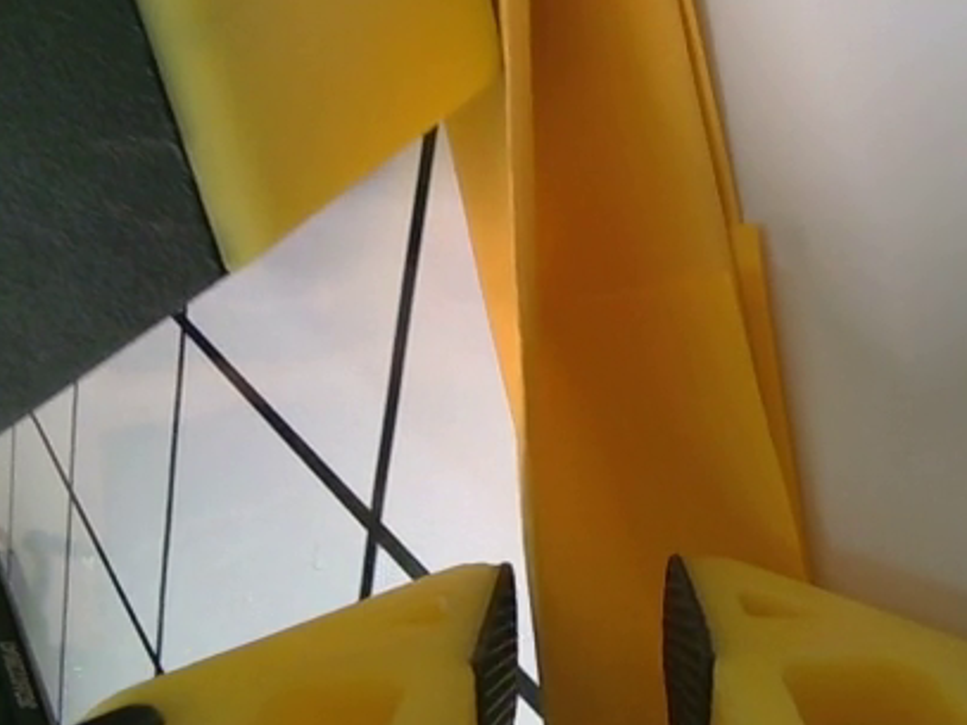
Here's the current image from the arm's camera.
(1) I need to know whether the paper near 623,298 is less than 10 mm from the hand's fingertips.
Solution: No
